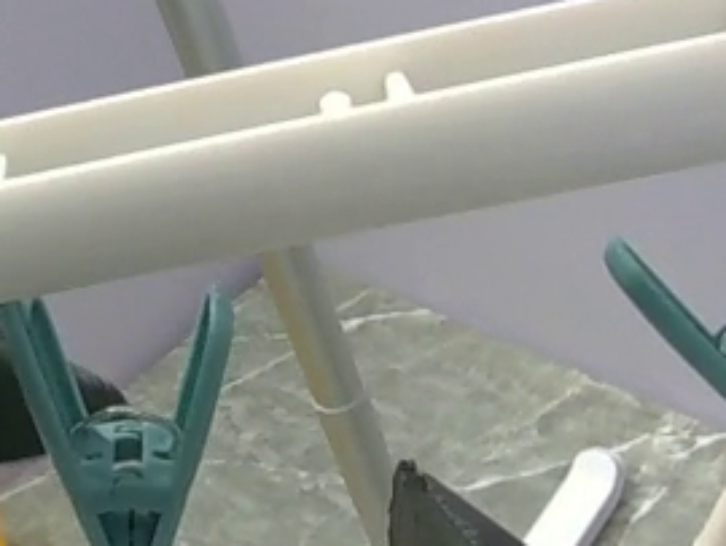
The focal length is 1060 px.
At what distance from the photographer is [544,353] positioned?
814mm

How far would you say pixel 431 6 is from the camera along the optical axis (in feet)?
2.236

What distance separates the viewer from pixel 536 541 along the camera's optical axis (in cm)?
65.5

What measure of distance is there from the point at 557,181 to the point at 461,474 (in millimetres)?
625

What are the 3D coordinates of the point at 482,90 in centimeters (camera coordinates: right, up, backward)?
(1.4, 2.2, -13.4)

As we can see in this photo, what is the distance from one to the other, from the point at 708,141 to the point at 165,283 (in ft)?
2.773

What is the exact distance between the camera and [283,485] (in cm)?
77.8

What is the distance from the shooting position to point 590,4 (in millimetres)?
144

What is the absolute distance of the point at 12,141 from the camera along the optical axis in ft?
0.451

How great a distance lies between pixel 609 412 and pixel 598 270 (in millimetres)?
103

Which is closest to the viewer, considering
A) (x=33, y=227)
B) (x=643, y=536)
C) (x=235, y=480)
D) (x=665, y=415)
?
(x=33, y=227)

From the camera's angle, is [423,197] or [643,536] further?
[643,536]

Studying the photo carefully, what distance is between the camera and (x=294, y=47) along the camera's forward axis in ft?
2.681

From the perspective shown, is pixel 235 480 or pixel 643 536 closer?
pixel 643 536

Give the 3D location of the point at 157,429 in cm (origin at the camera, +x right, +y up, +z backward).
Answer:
(-3.3, -2.5, -16.5)

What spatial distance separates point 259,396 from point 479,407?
0.612 ft

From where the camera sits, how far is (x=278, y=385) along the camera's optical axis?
0.872 meters

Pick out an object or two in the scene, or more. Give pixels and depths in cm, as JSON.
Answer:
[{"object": "free teal clip", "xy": [116, 431], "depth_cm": 16.3}]
